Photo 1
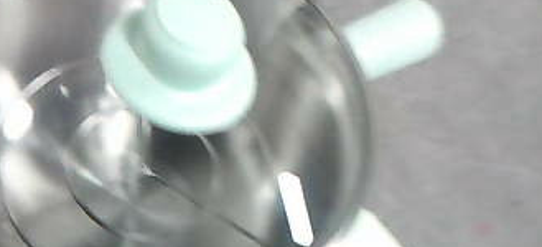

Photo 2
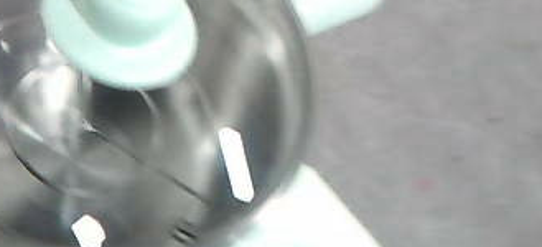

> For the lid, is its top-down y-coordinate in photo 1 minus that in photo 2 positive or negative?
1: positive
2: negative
1
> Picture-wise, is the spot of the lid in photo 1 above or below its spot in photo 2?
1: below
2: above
1
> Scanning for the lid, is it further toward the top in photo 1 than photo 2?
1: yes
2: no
2
